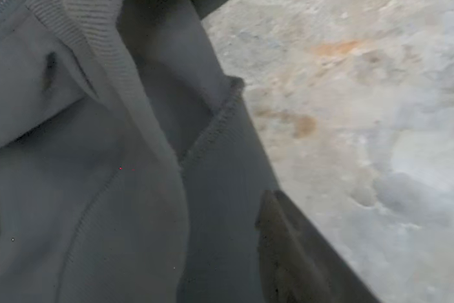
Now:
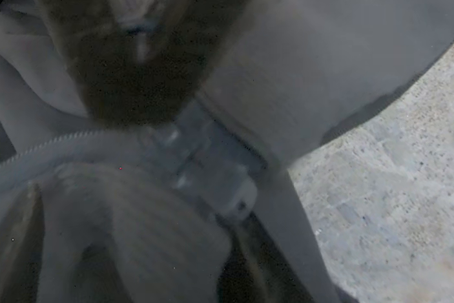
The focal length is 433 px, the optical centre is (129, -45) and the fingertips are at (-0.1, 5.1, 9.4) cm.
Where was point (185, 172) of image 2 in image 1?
out of view
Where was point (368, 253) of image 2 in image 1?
[258, 57]
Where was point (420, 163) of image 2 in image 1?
out of view
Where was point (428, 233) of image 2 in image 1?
[294, 34]
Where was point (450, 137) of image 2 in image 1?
out of view
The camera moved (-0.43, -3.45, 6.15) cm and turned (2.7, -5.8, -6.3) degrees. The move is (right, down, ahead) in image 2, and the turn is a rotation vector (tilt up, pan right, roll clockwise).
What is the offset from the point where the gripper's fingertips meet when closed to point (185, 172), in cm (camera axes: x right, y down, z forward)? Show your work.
Match in image 1: out of view, so can't triangulate
Depth ≈ 8.9 cm
Right of the camera ≈ 1.2 cm
Down from the camera ≈ 4.1 cm
From the fingertips = (right, down, depth) − fingertips = (1.2, 4.1, 8.9) − (-0.1, 5.1, 9.4) = (1.3, -1.0, -0.5) cm
Between the fingers? maybe
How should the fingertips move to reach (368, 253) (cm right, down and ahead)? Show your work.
Match in image 1: (258, 57)
Lens distortion: small
With the camera's turn undone = (258, 57) rotated by (-2.7, 5.8, 6.3) degrees = (295, 100)
Shift in y = 100 − 253 = -153 px
Pixels from centre = 100 − (-45) = 145 px
Depth = (focal length × move down − pixels from centre × move ahead) ÷ shift = (433 × (-3.45) − 145 × 6.15) ÷ (-153) = (-1493.85 − 891.75) ÷ (-153) = -2385.6 ÷ (-153) = 15.6 cm
Right of the camera ≈ 8.7 cm
Down from the camera ≈ 10.0 cm
From the fingertips = (right, down, depth) − fingertips = (8.7, 10.0, 15.6) − (-0.1, 5.1, 9.4) = (8.8, 4.9, 6.2) cm
Between the fingers? no
